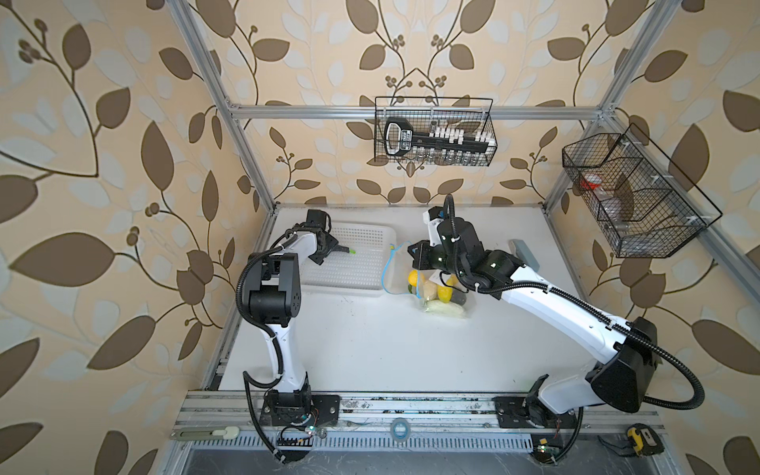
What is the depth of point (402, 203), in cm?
126.4
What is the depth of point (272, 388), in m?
0.643
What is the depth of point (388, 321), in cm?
91.2
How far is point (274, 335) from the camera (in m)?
0.572
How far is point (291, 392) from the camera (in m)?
0.644
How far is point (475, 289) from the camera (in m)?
0.535
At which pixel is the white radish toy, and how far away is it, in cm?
(452, 310), 89.2 cm
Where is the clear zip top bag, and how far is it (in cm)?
(438, 294), 88.9 cm
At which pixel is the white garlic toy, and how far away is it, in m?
(430, 291), 0.894 m
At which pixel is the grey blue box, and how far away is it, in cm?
(519, 249), 102.4 cm
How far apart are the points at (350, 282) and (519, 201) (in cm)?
79.9
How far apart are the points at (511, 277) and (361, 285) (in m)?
0.581
